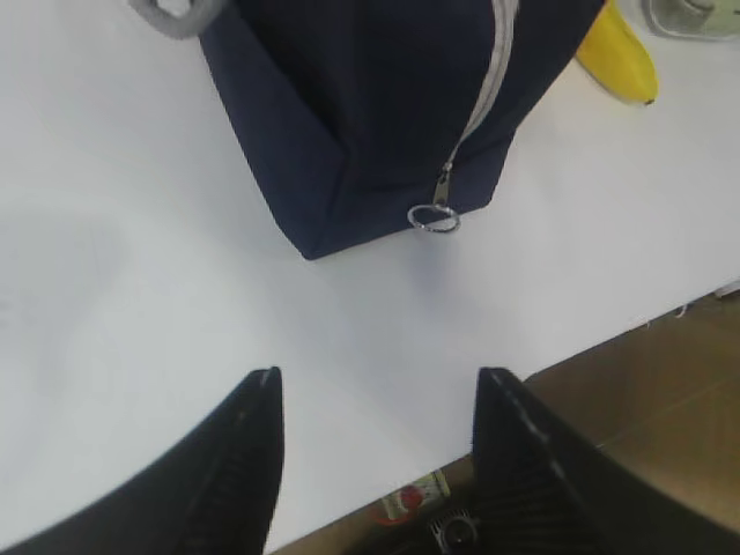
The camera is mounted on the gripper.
Q1. Relative move from jaws to the bag at (x=376, y=110)? Tell me briefly.
A1. 1 mm left, 50 mm up and 135 mm forward in the hand's frame.

Q2. The looped grey handle at (x=189, y=26) is how far from the camera? Tell me briefly.
A2. 236 mm, roughly.

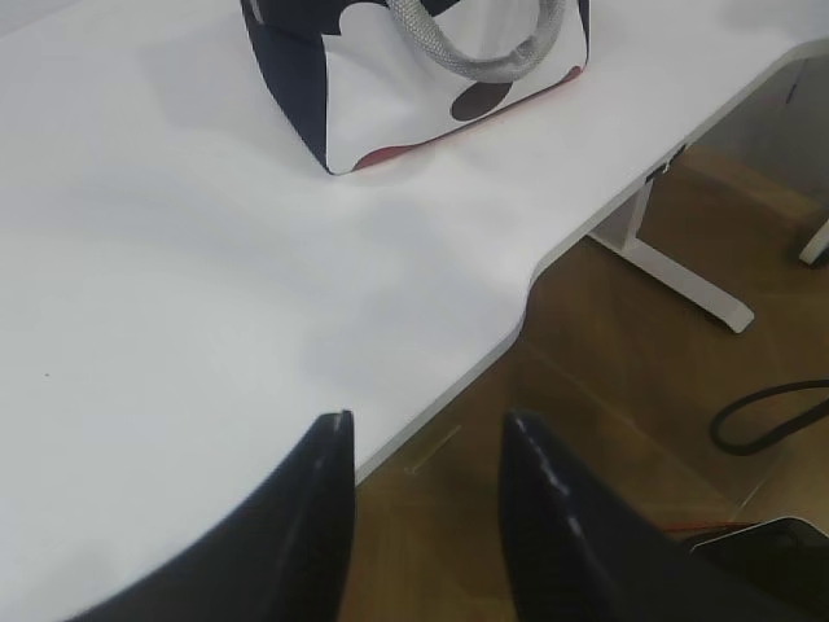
Q3. Relative move from jaws to the bag at (x=372, y=78)? Tell me briefly.
A3. 32 mm left, 56 mm up and 322 mm forward in the hand's frame.

Q4. The looped grey handle at (x=454, y=61) is how far from the camera? Tell me briefly.
A4. 347 mm, roughly.

